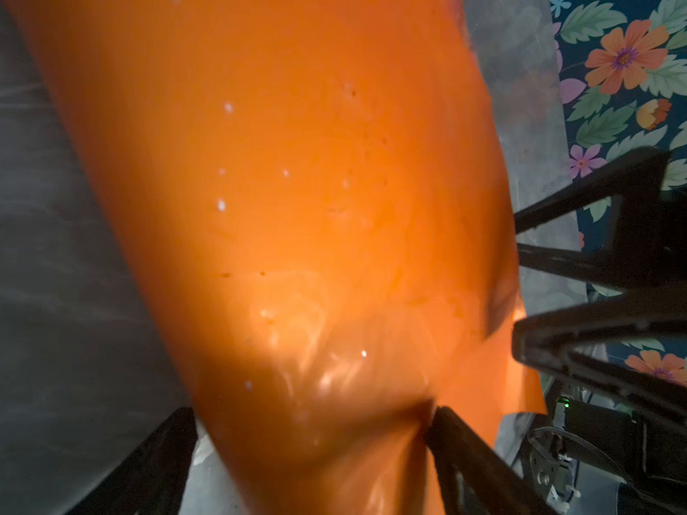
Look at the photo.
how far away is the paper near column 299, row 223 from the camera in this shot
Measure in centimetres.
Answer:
Approximately 5.8 cm
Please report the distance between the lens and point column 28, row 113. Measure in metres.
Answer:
Approximately 0.084 m
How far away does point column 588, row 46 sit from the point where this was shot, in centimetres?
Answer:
Approximately 51.7 cm
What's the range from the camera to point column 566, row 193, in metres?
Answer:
Approximately 0.158 m
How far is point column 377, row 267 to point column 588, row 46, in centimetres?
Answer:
Approximately 67.6 cm
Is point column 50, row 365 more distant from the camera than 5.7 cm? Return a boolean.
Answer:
True
